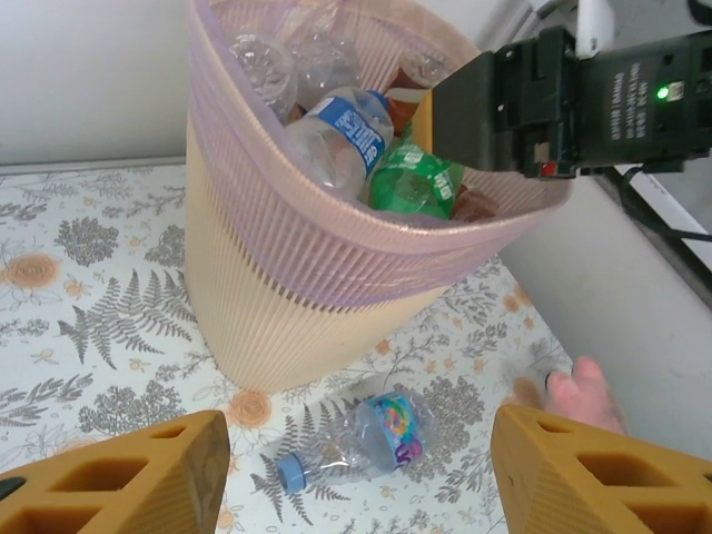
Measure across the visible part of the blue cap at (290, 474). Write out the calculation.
Real size ≈ 3.1 cm
Edges: (285, 457), (296, 491)
Apparent size = √((296 - 285)² + (491 - 457)²) = 36 px
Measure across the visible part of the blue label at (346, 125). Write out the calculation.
Real size ≈ 4.9 cm
Edges: (324, 102), (377, 158)
Apparent size = √((377 - 324)² + (158 - 102)²) = 77 px
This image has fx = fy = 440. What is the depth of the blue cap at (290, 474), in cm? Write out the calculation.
Depth = focal length × real size / apparent size = 440 × 3.1 / 36 = 37.9 cm
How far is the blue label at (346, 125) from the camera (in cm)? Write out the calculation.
Depth = focal length × real size / apparent size = 440 × 4.9 / 77 = 28.0 cm
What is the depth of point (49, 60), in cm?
44.5
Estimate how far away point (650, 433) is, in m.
0.71
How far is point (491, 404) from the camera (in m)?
0.55
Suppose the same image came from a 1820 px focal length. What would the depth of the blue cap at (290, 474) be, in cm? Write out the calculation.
Depth = focal length × real size / apparent size = 1820 × 3.1 / 36 = 156.7 cm
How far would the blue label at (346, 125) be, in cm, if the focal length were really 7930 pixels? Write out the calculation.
Depth = focal length × real size / apparent size = 7930 × 4.9 / 77 = 504.6 cm
